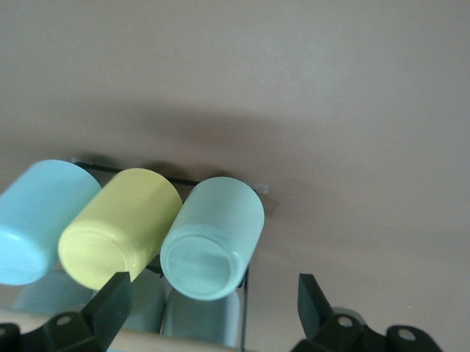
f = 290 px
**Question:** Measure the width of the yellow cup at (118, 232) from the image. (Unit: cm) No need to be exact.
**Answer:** ~6 cm

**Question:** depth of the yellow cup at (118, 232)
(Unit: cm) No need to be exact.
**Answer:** ~19 cm

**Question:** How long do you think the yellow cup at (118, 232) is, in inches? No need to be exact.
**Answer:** ~4 in

